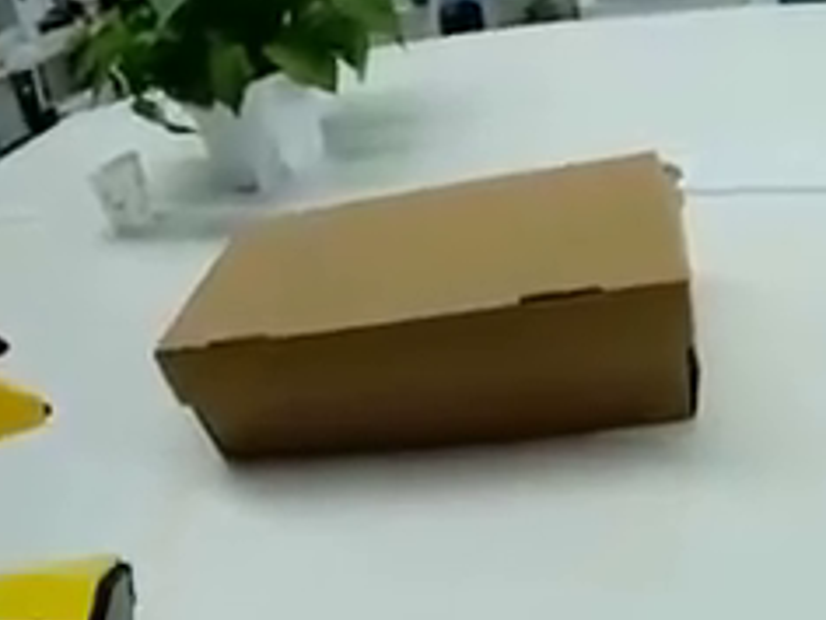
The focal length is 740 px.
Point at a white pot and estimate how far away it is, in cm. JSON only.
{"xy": [260, 141], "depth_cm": 80.9}
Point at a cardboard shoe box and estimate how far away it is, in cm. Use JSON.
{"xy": [516, 306], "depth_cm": 35.3}
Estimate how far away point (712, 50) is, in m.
0.92
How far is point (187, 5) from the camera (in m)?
0.64
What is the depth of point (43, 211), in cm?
102.3
